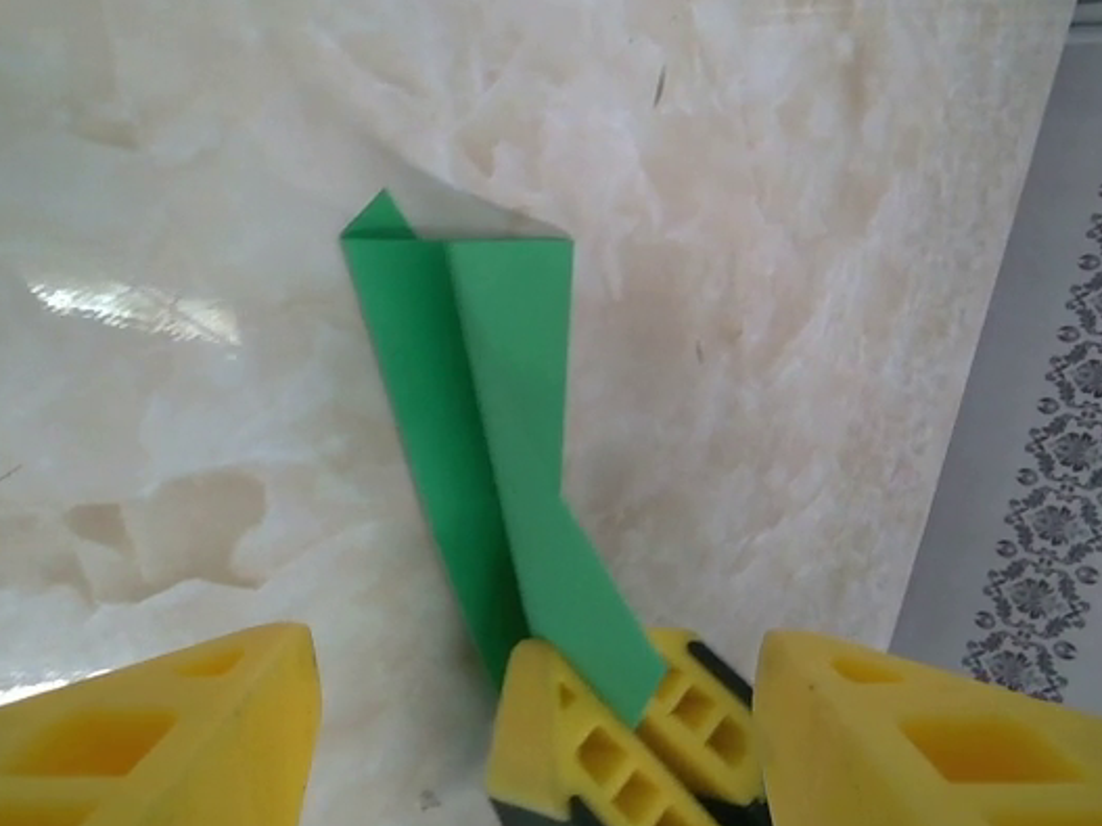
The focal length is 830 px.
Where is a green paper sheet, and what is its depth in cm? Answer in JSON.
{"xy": [465, 316], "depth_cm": 20.2}
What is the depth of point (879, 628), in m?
0.581
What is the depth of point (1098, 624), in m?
0.620
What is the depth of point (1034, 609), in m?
0.642
